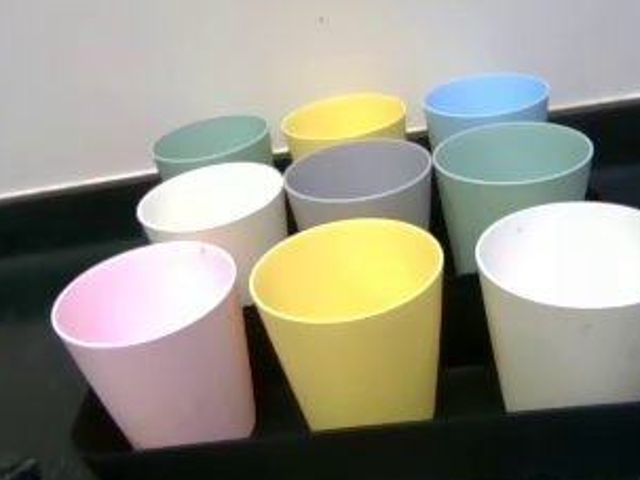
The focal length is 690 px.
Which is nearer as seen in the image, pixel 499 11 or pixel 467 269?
pixel 467 269

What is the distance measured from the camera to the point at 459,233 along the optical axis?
365mm

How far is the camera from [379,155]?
1.313 ft

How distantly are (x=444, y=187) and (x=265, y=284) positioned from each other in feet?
0.398

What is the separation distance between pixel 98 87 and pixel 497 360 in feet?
1.156

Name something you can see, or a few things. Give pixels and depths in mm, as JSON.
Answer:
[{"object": "black tray", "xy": [391, 470], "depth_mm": 274}]

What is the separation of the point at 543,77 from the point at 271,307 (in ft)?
0.932

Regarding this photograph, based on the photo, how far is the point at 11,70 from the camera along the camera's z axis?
19.40 inches

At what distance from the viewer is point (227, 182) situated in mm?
406

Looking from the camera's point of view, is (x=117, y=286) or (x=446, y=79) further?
(x=446, y=79)

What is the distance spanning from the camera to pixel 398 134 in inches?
16.97

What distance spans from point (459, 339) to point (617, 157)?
0.750 feet

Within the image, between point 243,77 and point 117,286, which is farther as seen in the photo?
point 243,77

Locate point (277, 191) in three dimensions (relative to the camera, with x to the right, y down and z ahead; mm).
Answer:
(-22, -25, 371)

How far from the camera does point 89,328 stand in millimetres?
302

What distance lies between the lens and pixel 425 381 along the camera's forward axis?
0.928 feet

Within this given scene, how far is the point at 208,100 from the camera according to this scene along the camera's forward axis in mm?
494

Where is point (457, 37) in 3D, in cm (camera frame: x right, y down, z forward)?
(9.0, -13.2, 45.8)
